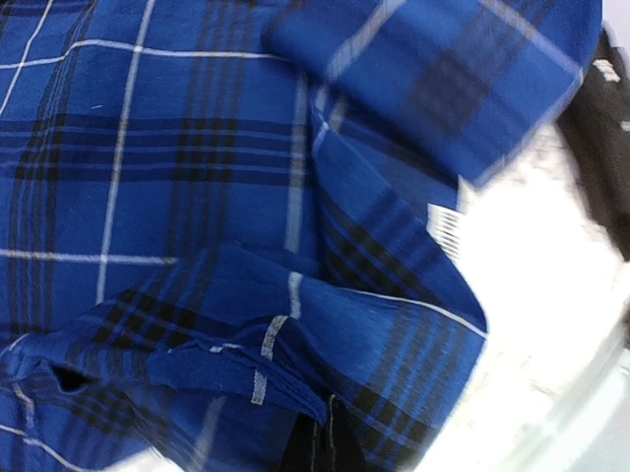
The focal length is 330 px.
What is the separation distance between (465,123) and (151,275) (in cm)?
18.9

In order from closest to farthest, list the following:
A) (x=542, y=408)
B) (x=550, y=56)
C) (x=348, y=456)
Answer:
(x=348, y=456) → (x=550, y=56) → (x=542, y=408)

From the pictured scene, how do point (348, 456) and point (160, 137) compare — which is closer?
point (348, 456)

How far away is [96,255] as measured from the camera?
0.514ft

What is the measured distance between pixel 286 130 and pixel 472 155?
0.350 feet

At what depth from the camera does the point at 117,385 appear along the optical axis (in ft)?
0.45

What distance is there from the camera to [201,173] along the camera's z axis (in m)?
0.17

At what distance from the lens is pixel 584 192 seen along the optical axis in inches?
9.71

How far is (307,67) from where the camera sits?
0.556 feet

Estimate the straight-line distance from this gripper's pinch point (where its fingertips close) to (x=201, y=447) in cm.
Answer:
6.8

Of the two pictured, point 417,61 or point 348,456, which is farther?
point 417,61

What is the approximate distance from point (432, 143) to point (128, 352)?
19.2 cm

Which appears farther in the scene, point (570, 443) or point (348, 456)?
point (570, 443)

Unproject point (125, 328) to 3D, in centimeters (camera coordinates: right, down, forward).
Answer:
(-9.8, 4.3, 14.3)

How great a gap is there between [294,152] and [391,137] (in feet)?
0.19

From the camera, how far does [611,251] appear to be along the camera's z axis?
10.13 inches

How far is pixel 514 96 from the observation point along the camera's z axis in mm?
148

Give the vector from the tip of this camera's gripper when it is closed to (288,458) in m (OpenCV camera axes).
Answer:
(-0.008, -0.006, -0.031)

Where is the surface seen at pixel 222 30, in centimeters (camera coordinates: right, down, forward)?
(-6.2, -13.3, 17.4)

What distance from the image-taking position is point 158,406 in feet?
0.42

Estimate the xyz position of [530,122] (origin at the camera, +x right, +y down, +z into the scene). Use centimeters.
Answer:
(11.5, -6.6, 14.9)

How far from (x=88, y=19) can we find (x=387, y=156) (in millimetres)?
216

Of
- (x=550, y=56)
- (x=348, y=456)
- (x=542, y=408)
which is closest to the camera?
(x=348, y=456)

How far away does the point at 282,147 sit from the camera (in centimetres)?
18.1

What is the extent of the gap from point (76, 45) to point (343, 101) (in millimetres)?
174

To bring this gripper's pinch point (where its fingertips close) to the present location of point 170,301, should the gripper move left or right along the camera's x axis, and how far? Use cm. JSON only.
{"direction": "left", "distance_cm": 7.5}

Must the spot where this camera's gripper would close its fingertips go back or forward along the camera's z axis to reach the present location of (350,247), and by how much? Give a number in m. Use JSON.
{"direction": "forward", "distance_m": 0.068}
